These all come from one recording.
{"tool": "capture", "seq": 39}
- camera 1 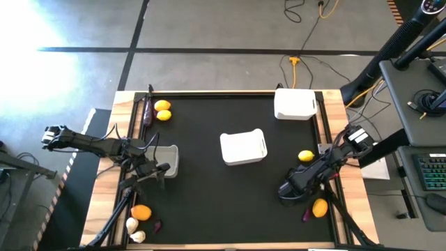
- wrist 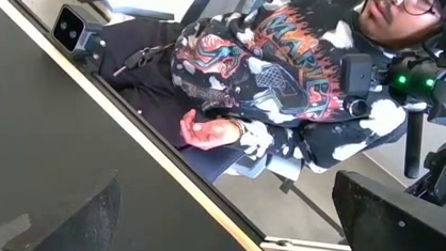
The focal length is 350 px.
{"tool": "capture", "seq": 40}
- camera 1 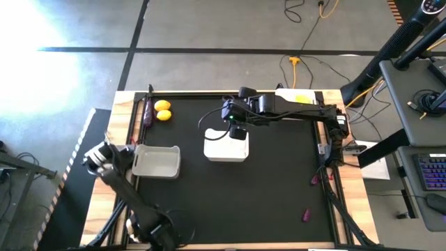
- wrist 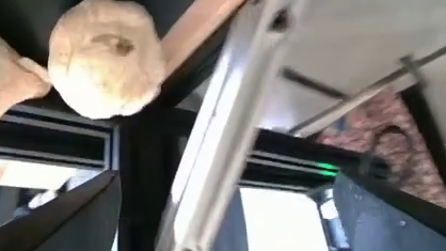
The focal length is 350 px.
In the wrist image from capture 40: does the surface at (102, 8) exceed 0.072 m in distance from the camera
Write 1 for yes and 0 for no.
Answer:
1
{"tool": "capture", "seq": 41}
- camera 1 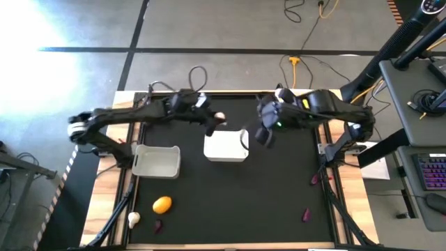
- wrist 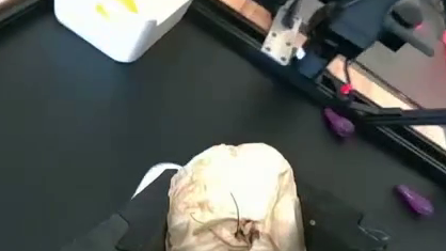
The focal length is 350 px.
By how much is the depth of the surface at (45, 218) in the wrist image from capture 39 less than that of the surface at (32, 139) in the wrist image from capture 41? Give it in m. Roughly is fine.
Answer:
0.25 m
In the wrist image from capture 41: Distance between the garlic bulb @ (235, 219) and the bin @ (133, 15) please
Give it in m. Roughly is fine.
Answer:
0.37 m
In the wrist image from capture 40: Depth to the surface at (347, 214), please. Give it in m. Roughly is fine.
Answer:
0.10 m
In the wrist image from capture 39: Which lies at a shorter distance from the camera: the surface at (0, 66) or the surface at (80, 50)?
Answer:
the surface at (0, 66)
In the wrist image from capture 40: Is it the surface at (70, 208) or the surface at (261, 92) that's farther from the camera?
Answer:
the surface at (261, 92)
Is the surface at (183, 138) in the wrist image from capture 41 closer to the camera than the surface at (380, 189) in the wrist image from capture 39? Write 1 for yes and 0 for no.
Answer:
0
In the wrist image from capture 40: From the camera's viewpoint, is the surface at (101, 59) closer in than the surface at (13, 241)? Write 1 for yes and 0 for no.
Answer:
0
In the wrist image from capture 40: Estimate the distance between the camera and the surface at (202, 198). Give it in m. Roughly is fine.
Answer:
0.15 m
